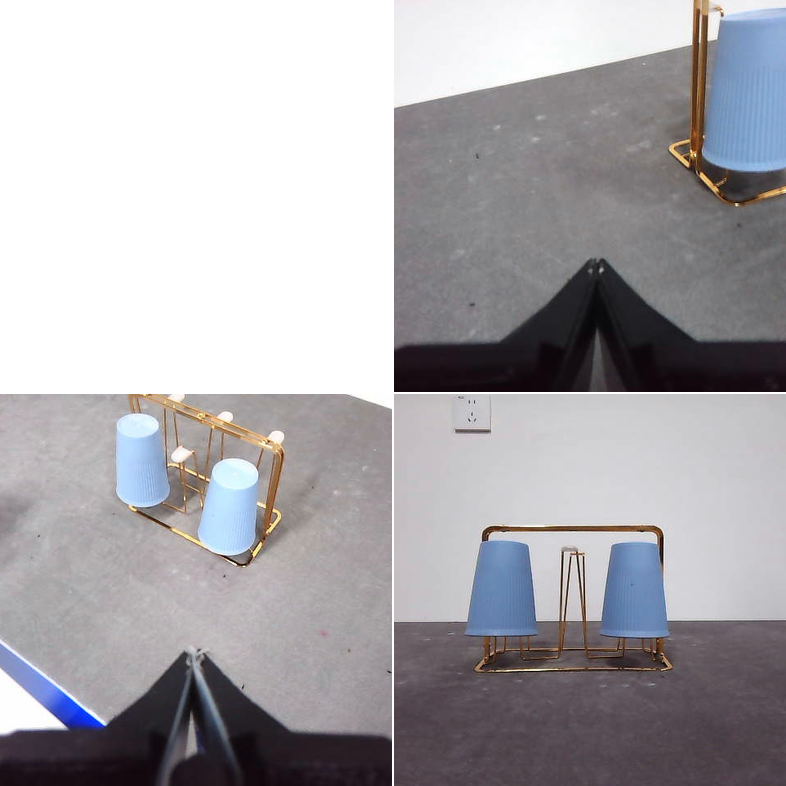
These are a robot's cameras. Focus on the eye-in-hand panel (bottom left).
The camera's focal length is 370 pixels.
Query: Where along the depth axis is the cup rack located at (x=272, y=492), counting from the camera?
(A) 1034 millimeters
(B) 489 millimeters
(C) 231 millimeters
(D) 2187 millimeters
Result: B
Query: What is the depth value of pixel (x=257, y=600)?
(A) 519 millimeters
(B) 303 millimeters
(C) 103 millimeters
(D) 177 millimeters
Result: A
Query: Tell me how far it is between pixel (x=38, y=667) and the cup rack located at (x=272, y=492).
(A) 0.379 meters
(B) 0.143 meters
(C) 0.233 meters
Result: A
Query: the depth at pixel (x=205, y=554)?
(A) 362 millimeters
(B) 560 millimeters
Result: B
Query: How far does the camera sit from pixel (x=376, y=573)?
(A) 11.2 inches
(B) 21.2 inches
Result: B
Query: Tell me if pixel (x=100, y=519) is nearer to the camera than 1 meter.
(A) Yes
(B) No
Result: A
